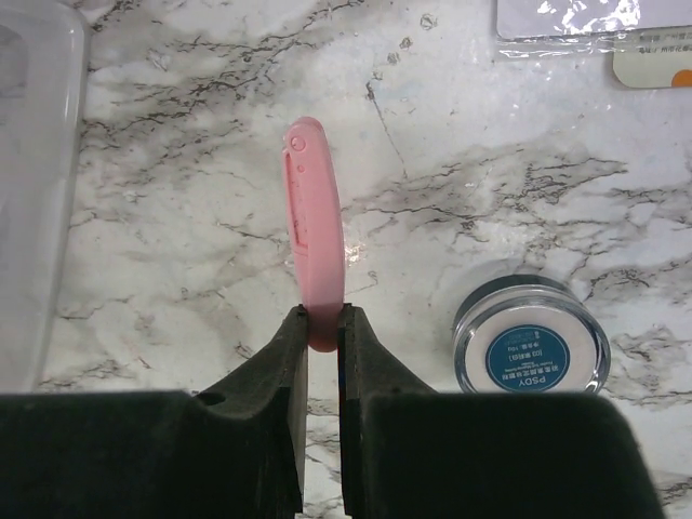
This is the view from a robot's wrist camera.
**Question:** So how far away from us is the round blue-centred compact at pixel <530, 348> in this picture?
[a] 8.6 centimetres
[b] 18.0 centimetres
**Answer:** [b]

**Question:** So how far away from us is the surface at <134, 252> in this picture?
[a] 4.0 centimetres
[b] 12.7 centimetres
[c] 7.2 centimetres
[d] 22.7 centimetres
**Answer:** [d]

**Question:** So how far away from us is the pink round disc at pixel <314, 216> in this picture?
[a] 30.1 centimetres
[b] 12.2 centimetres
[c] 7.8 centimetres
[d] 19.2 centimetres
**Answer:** [b]

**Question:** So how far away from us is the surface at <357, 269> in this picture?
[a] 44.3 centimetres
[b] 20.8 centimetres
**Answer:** [b]

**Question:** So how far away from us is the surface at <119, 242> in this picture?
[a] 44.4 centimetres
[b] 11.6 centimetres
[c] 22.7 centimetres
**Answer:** [c]

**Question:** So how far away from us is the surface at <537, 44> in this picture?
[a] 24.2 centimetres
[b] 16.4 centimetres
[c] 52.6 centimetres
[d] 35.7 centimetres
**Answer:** [b]

